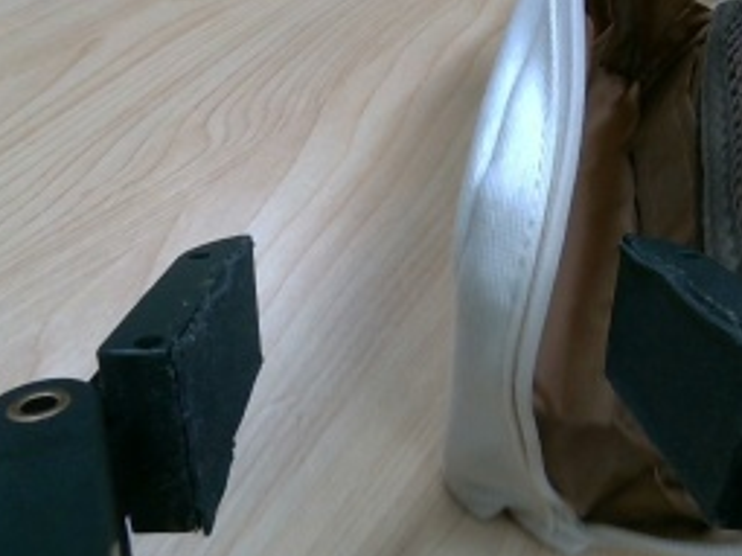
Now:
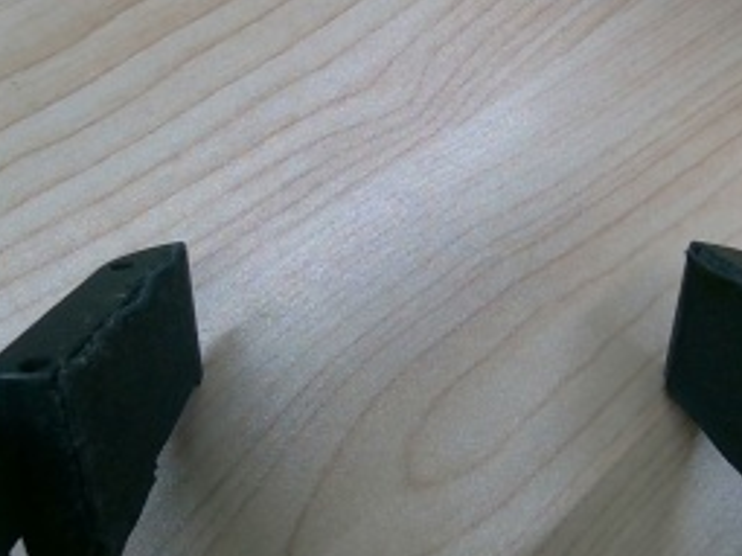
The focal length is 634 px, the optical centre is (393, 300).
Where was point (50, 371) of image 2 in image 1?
on the gripper
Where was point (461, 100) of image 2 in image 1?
out of view
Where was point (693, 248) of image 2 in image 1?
on the gripper
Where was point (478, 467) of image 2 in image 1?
out of view
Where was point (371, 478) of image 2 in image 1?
out of view
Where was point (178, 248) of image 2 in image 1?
on the gripper
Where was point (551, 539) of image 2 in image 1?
out of view
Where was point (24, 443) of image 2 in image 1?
on the gripper
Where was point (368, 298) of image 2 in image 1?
out of view
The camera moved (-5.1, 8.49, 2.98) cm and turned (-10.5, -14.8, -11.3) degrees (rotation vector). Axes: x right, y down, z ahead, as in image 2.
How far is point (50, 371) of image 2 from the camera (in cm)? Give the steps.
In image 1: it moves with the camera, so can't triangulate
Depth ≈ 6.1 cm
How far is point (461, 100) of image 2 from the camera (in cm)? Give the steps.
In image 1: out of view, so can't triangulate
Depth ≈ 12.6 cm
